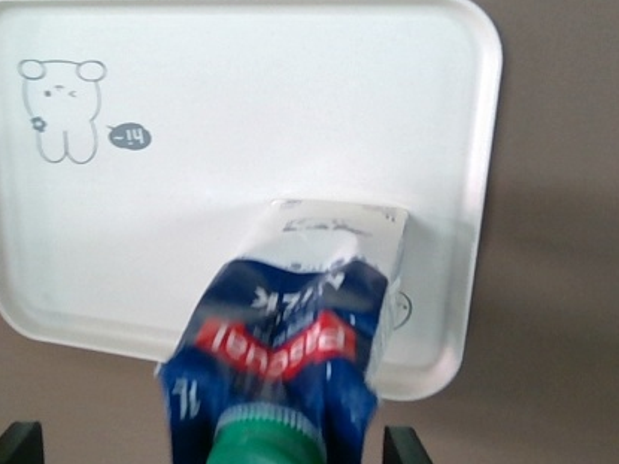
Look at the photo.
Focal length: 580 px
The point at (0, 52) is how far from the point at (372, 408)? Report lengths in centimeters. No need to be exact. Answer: Somewhere around 32 centimeters.
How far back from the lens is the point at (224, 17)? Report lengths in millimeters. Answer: Around 304 millimeters.
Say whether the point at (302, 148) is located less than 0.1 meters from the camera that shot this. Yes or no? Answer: no
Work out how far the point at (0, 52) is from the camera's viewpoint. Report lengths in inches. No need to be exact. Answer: That's 13 inches.
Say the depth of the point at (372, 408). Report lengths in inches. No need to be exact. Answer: It's roughly 5 inches from the lens.
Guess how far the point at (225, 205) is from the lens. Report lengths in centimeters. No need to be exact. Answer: Looks like 33 centimeters.
